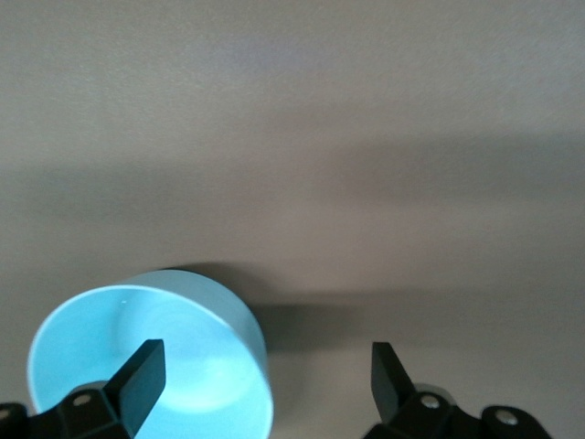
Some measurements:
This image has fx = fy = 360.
Query: Tell me the distance from the camera to the blue bowl at pixel (184,358).
Result: 0.209 metres
Query: Camera distance of the point at (113,176)?
Result: 0.185 metres
Query: how far is the blue bowl at pixel (184,358) from the point at (148,103) in real life
Result: 0.144 metres
Query: How much is the distance from the point at (449,171) to the point at (355,72)?
Result: 0.065 metres
Query: Compute the norm of the vector from the point at (239,212) to the point at (292,108).
Result: 0.059 metres
